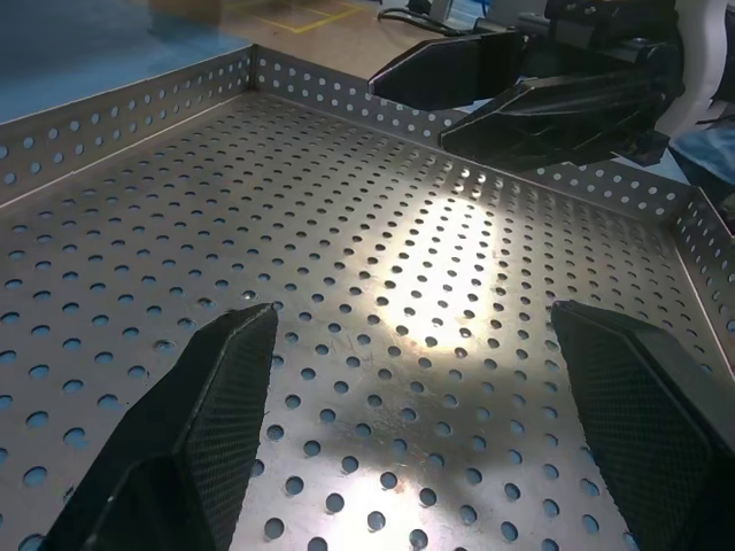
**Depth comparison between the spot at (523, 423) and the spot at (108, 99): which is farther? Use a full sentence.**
In terms of distance to the camera, between the spot at (523, 423) and the spot at (108, 99) the larger belongs to the spot at (108, 99).

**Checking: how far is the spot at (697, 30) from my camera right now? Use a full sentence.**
The spot at (697, 30) has a depth from the camera of 150 mm.

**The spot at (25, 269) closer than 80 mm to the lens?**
no

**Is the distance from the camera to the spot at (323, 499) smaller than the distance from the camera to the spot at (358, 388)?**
yes

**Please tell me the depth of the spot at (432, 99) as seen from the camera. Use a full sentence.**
From the lens, the spot at (432, 99) is about 198 mm away.

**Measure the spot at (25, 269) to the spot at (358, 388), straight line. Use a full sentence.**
A straight line from the spot at (25, 269) to the spot at (358, 388) would be 167 mm long.

